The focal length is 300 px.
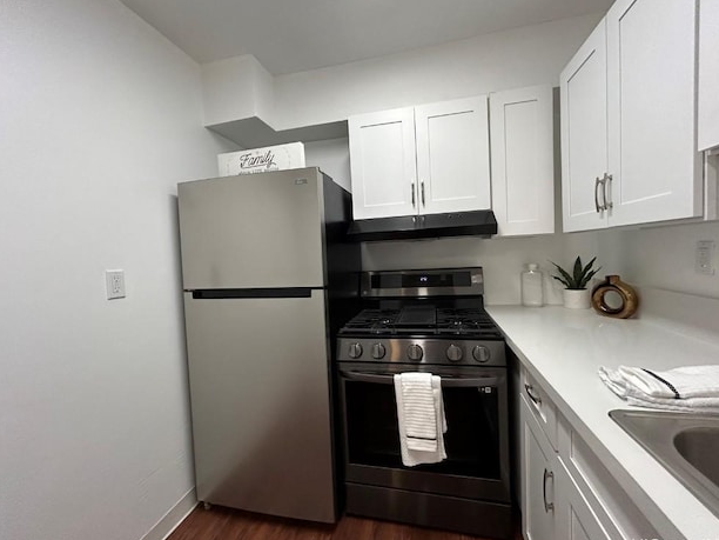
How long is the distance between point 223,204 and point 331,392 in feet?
3.50

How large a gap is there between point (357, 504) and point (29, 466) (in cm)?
128

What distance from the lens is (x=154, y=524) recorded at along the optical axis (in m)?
1.44

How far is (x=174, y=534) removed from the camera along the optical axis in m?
1.51

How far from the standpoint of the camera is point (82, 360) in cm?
119

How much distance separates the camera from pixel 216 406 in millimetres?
1580

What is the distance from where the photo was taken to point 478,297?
6.35 feet

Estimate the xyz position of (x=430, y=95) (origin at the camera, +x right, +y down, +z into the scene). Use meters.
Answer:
(0.43, -1.06, 1.83)

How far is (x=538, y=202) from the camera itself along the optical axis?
1.61m

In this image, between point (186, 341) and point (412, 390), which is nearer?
point (412, 390)

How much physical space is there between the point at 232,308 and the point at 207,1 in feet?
4.77

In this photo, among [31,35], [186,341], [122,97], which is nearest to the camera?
[31,35]

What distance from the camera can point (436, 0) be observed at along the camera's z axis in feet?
4.81

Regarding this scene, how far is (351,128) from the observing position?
182cm

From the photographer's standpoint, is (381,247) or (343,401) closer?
(343,401)

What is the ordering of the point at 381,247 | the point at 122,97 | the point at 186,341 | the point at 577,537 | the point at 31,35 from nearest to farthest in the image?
the point at 577,537 < the point at 31,35 < the point at 122,97 < the point at 186,341 < the point at 381,247

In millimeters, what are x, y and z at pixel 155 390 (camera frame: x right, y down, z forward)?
(-988, 582, 1486)

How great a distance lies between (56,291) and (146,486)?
3.21 ft

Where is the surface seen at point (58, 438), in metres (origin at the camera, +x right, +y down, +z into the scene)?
(-1.08, 0.60, 1.10)

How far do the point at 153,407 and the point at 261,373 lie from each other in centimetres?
53

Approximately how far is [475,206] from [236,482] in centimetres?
194

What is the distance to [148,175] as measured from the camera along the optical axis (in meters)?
1.52

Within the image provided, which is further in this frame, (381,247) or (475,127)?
(381,247)
